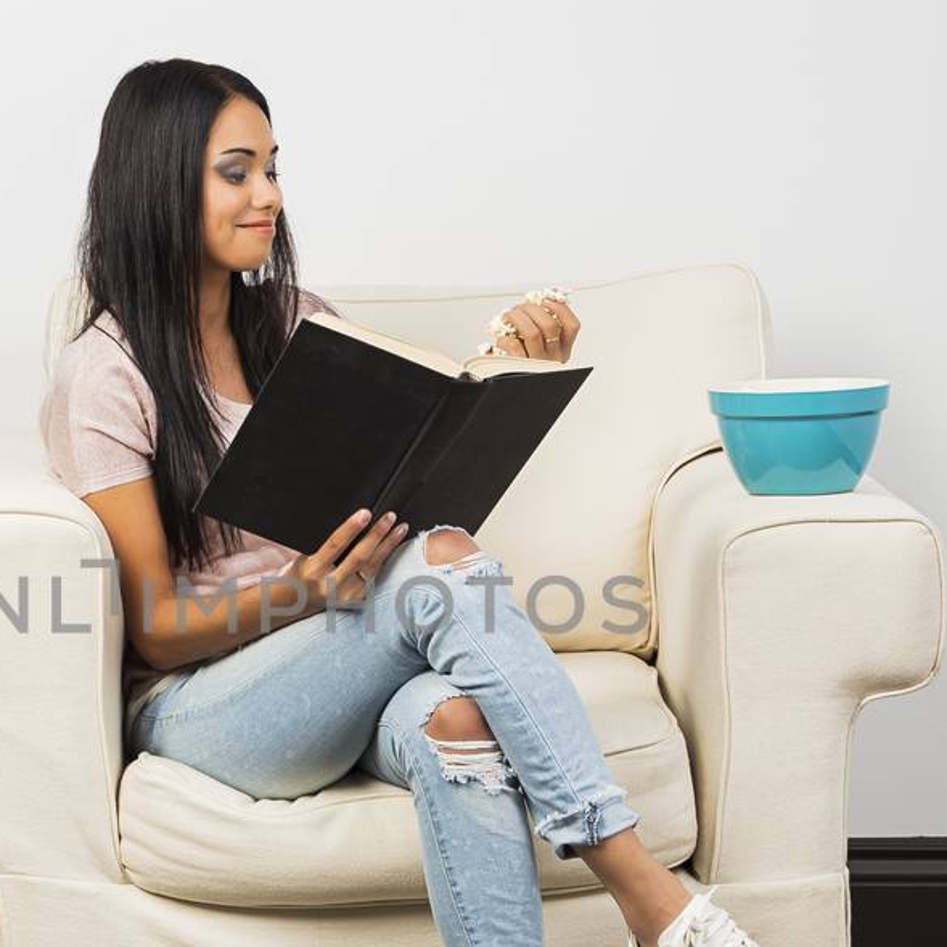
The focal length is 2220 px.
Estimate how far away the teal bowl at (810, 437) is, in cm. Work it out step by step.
Endpoints: (708, 406), (888, 401)
Actual span ≈ 18.1 cm
Span in pixels = √((888 - 708)² + (406 - 401)²) = 180 px
Depth = focal length · actual span / span in pixels = 2220 · 18.1 / 180 = 223.2 cm
